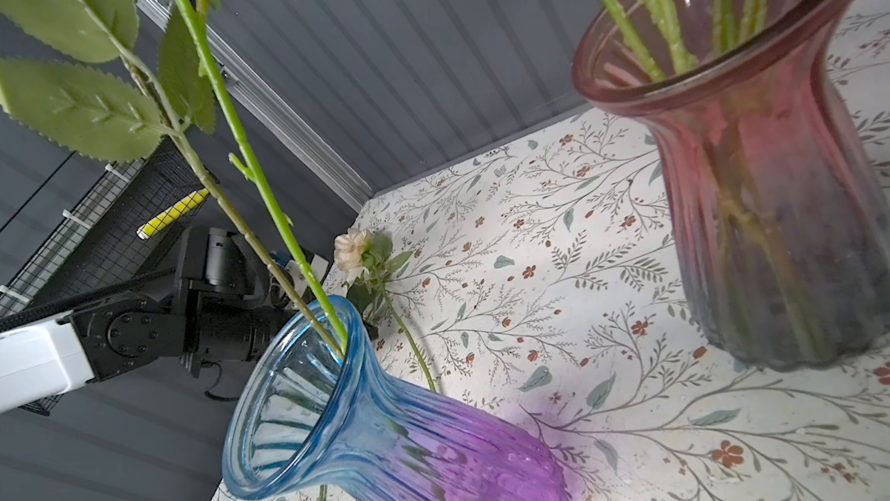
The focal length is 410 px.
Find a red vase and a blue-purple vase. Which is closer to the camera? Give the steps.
Red vase: pixel (772, 201), depth ≈ 17.6 cm
Blue-purple vase: pixel (419, 453), depth ≈ 21.9 cm
Compare the depths: 17.6 < 21.9
Answer: red vase
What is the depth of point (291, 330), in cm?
24.1
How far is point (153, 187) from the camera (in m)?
0.684
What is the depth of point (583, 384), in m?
0.341
